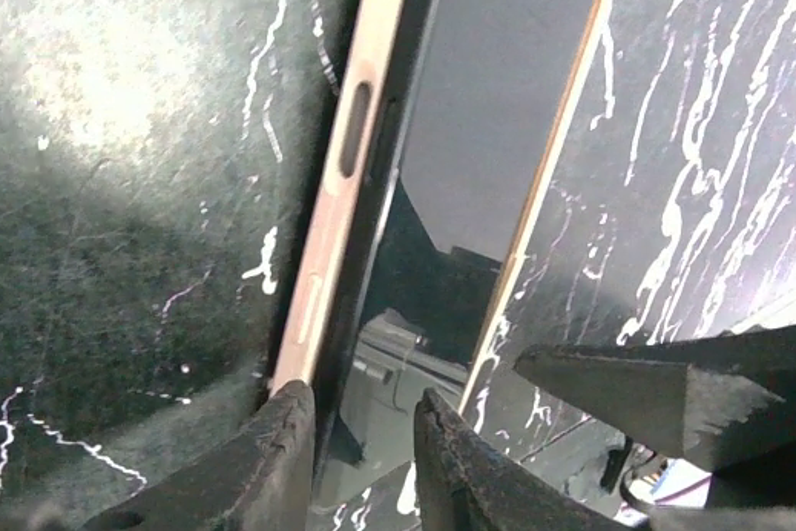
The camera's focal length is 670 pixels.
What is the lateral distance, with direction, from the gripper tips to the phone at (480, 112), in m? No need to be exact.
The side-to-side move that centers the gripper on the phone at (480, 112) is 0.03 meters right.
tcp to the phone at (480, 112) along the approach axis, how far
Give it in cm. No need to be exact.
The forward distance from the fingertips along the gripper's axis to the phone at (480, 112) is 6 centimeters.
